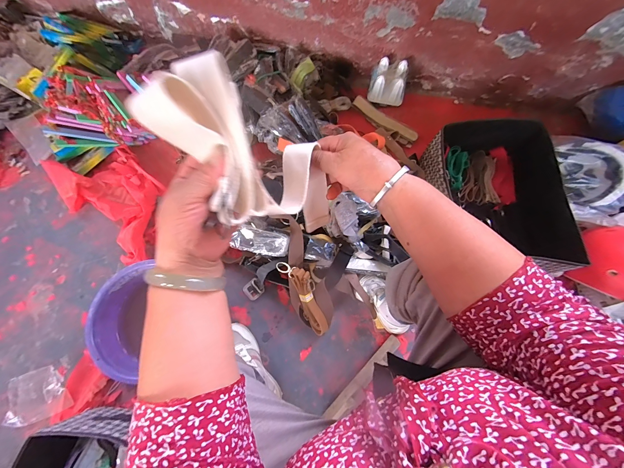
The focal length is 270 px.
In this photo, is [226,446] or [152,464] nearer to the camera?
[152,464]

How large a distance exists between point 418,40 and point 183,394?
1065mm

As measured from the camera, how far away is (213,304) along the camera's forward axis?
270 millimetres

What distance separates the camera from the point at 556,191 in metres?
0.71

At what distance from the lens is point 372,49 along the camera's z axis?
0.91 meters

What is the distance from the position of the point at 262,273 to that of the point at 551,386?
0.57 metres

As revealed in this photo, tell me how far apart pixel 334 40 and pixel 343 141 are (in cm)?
81.5

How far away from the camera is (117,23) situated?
105.0 centimetres

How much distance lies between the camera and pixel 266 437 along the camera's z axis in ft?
1.10

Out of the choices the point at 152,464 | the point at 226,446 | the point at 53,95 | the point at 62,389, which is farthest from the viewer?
the point at 53,95

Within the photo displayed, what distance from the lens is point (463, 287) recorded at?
283 mm

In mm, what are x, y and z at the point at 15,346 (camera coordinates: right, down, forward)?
(-840, 318, 757)

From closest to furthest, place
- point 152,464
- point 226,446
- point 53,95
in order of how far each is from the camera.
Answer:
point 152,464, point 226,446, point 53,95

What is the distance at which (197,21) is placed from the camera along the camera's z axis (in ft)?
3.13

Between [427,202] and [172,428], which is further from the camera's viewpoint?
[427,202]

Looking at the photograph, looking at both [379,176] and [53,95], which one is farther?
[53,95]

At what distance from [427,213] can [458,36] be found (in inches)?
33.86

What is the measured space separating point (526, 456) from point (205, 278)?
0.921 feet

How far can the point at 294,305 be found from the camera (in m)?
0.73

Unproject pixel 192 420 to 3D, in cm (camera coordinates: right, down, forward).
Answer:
(-10.3, 16.1, 23.0)

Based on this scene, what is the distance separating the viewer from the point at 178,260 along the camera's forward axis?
0.25 meters

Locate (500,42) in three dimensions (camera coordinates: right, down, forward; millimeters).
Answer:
(565, -575, 800)

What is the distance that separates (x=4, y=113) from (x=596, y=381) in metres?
1.53
